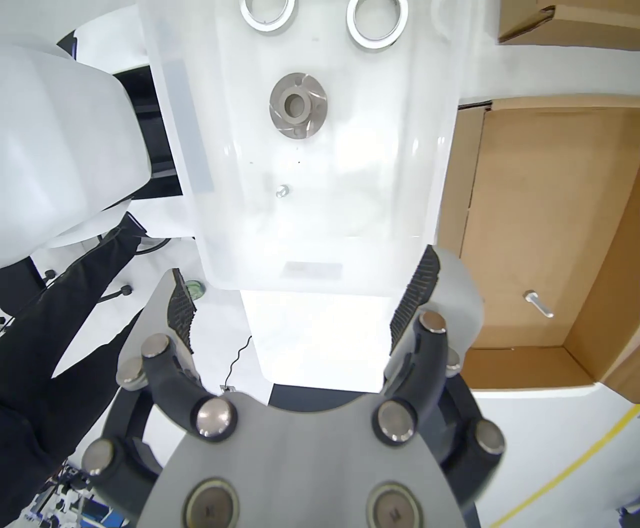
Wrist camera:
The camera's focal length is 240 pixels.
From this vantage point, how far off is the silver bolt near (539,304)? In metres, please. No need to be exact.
Estimated at 0.27 m.
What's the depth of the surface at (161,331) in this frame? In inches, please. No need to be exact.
Roughly 3 in from the viewpoint.
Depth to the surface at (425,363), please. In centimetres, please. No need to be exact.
Somewhere near 7 cm.
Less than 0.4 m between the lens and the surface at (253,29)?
Yes
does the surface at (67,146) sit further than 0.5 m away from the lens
No
